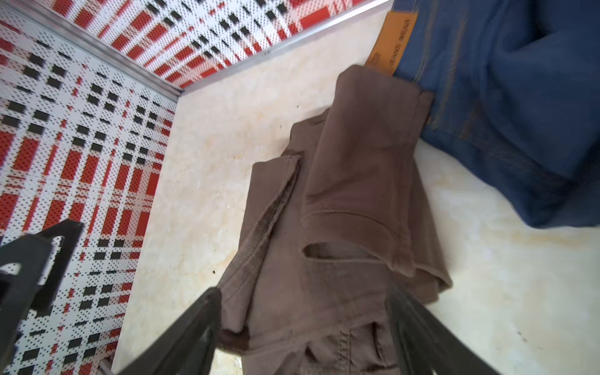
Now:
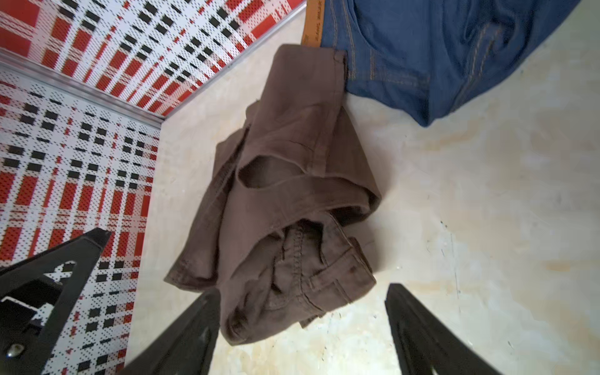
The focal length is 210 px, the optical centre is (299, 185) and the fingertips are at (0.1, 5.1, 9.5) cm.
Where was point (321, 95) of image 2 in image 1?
[392, 139]
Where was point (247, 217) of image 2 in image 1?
[303, 294]
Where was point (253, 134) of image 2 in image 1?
[315, 182]
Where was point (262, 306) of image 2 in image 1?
[293, 371]
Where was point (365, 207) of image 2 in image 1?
[435, 298]
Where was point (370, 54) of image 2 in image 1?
[470, 111]
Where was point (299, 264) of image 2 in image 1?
[347, 346]
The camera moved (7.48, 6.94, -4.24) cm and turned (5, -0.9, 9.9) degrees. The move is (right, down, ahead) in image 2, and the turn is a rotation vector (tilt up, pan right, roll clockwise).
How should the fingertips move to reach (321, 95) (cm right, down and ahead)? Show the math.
Match in image 1: (392, 139)
Lens distortion: small
Corrected for the turn = (392, 139) rotated by (-5, 0.9, -9.9) degrees = (387, 142)
Parallax in x = 387 − 321 = 66 px
Pixels from centre = 387 − 299 = 88 px
Depth = (focal length × move right − pixels from centre × move ahead) / parallax = (210 × 7.48 − 88 × (-4.24)) / 66 = (1570.8 − (-373.12)) / 66 = 1943.92 / 66 = 29.5 cm
Right of the camera ≈ 3.0 cm
Down from the camera ≈ -11.8 cm
Offset = (right, down, depth) − fingertips = (3.0, -11.8, 29.5) − (0.1, 5.1, 9.5) = (2.9, -16.9, 20.0) cm
Between the fingers? no
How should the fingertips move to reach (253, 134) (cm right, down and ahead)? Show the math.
Match in image 1: (315, 182)
Lens distortion: small
Corrected for the turn = (315, 182) rotated by (-5, 0.9, -9.9) degrees = (319, 197)
Parallax in x = 319 − 253 = 66 px
Pixels from centre = 319 − 299 = 20 px
Depth = (focal length × move right − pixels from centre × move ahead) / parallax = (210 × 7.48 − 20 × (-4.24)) / 66 = (1570.8 − (-84.8)) / 66 = 1655.6 / 66 = 25.1 cm
Right of the camera ≈ -5.5 cm
Down from the camera ≈ -5.6 cm
Offset = (right, down, depth) − fingertips = (-5.5, -5.6, 25.1) − (0.1, 5.1, 9.5) = (-5.6, -10.7, 15.6) cm
Between the fingers? no
